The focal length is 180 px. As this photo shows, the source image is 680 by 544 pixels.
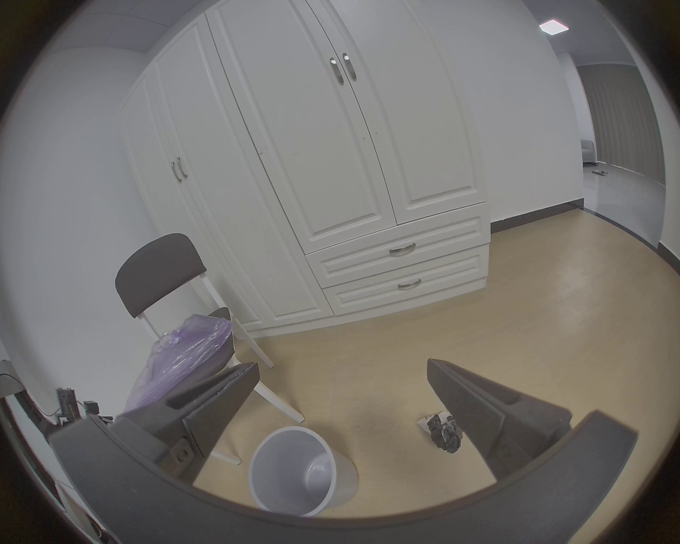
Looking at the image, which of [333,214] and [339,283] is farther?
[339,283]

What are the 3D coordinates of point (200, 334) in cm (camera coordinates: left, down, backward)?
(37.5, 16.7, -40.7)

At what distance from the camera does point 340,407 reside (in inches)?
23.23

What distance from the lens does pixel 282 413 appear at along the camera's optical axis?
24.67 inches

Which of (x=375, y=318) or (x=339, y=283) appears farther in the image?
(x=375, y=318)

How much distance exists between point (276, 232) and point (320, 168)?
0.315 m

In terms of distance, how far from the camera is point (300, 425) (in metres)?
0.564

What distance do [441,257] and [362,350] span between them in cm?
53.3

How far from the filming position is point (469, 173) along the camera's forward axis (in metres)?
0.545

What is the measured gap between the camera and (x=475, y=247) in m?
0.683

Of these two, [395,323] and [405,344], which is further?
[395,323]

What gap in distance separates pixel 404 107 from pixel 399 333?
894 mm

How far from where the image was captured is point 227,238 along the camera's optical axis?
76.6 cm

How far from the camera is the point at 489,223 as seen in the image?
620mm

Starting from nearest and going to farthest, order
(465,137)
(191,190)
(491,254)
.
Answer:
(465,137)
(191,190)
(491,254)

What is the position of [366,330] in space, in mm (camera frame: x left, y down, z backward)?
(-132, 289, -887)

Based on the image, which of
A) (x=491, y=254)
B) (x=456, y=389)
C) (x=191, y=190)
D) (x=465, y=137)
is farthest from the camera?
(x=491, y=254)

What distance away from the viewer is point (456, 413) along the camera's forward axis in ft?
0.199

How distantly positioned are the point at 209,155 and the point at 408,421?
1.224 m

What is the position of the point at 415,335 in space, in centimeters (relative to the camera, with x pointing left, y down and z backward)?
(-33.2, 27.5, -75.3)

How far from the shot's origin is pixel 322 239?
28.84 inches

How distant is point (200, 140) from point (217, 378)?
92.5cm

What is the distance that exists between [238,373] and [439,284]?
881 mm
